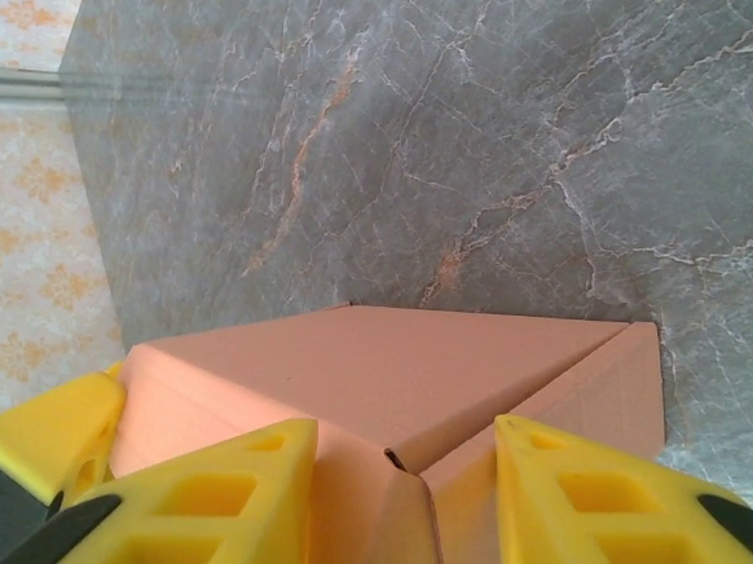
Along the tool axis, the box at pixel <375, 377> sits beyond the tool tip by 3 centimetres.
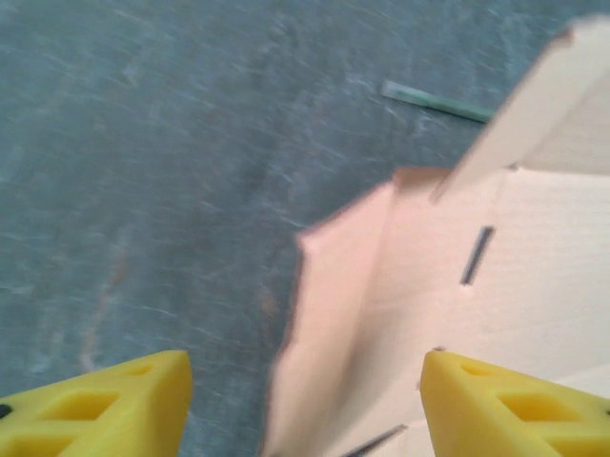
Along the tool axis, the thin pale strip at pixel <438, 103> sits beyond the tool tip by 28 centimetres.
